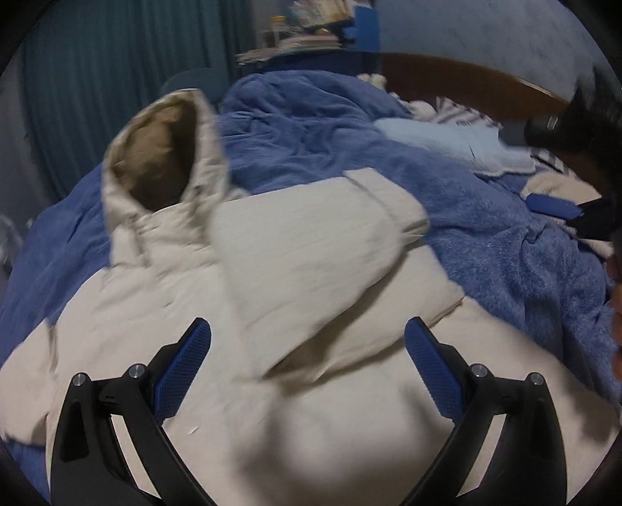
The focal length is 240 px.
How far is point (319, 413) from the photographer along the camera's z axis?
0.501ft

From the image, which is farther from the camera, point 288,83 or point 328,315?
point 288,83

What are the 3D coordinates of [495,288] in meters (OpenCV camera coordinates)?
(0.223, 0.040, 0.221)

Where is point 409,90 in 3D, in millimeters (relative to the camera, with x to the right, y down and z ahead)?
(496, -814, 906)

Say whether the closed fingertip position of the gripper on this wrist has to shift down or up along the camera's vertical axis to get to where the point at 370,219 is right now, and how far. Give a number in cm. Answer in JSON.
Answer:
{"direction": "up", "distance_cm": 6.6}

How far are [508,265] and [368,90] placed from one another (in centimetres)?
68.3

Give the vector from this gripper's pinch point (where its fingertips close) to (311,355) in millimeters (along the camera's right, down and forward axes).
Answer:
(2, 44, 45)

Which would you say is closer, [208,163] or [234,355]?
[234,355]

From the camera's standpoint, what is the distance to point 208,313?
0.747ft

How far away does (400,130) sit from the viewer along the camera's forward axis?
0.531 meters

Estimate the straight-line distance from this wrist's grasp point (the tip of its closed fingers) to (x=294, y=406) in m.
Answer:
0.089

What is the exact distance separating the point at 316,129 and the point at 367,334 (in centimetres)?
53.0

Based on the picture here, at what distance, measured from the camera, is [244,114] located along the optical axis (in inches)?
26.05

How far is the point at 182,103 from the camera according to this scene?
1.002 ft

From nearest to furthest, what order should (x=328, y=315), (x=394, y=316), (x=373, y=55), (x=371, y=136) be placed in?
(x=328, y=315), (x=394, y=316), (x=371, y=136), (x=373, y=55)

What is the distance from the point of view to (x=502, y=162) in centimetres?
42.1

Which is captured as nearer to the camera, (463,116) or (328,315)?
(328,315)

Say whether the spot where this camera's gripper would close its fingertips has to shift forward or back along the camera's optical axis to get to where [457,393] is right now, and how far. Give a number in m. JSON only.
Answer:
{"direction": "back", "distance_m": 0.074}

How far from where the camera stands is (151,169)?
31.5 centimetres

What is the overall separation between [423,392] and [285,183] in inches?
15.36

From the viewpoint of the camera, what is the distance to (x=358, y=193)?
0.753 feet

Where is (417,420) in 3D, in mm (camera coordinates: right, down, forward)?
(80, 123, 133)

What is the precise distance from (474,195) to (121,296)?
53.8 cm

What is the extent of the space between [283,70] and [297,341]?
1.451 m

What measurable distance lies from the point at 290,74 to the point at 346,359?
0.810m

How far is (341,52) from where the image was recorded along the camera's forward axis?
3.068 ft

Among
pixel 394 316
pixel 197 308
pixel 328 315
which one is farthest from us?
pixel 197 308
